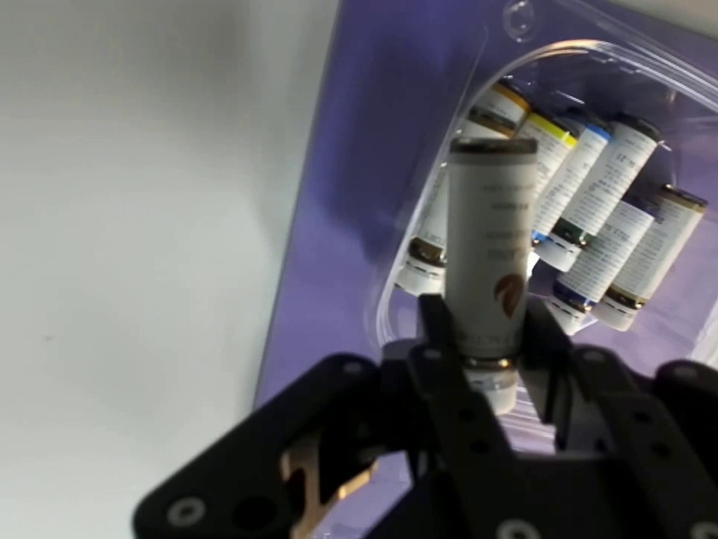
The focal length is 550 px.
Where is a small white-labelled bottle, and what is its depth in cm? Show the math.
Pixel: (579, 289)
Edge pixels: (583, 251), (617, 274)
Apparent size = sqrt((617 - 583)**2 + (274 - 251)**2) = 41 px
True size ~ 2.0 cm
Depth = focal length * true size / apparent size = 550 * 2.0 / 41 = 26.8 cm
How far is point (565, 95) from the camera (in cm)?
26.1
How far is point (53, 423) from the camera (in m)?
0.27
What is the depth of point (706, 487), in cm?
7.9
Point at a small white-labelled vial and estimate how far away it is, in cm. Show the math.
Pixel: (682, 208)
Edge pixels: (611, 327), (687, 192)
Apparent size = sqrt((687 - 611)**2 + (327 - 192)**2) = 155 px
True size ~ 7.8 cm
Depth = focal length * true size / apparent size = 550 * 7.8 / 155 = 27.7 cm
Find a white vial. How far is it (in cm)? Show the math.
Pixel: (636, 137)
Edge pixels: (553, 266), (642, 121)
Apparent size = sqrt((642 - 553)**2 + (266 - 121)**2) = 170 px
True size ~ 7.8 cm
Depth = focal length * true size / apparent size = 550 * 7.8 / 170 = 25.2 cm
